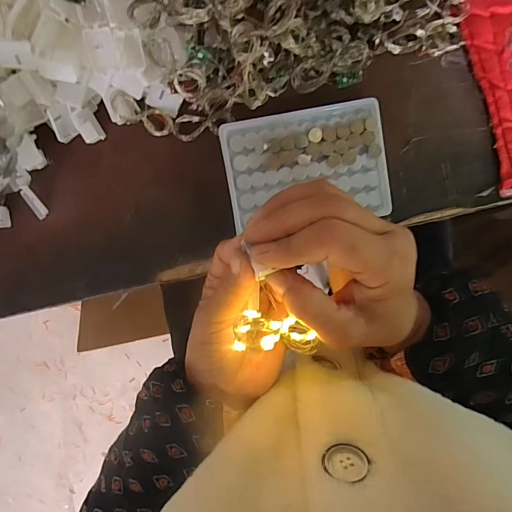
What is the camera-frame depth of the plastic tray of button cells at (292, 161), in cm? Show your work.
Edges: (226, 176), (386, 154)
Actual size parallel to the image plane ≈ 13.5 cm
Size in the image = √((386 - 226)² + (176 - 154)²) = 162 px
Focal length ≈ 360 px
Depth = focal length · actual size / size in the image = 360 · 13.5 / 162 = 30.0 cm
